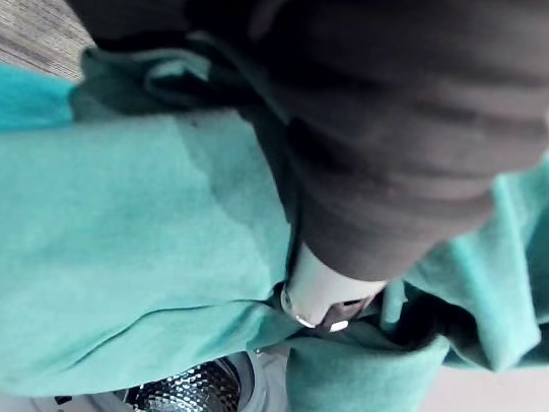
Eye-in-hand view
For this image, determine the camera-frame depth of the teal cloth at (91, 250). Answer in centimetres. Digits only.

5.9

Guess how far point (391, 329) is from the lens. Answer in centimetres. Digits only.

8.6

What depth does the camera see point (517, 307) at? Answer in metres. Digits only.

0.074

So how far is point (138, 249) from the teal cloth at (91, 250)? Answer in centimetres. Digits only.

0.9

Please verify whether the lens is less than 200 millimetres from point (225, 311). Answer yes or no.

Yes

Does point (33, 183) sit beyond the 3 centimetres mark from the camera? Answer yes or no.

Yes

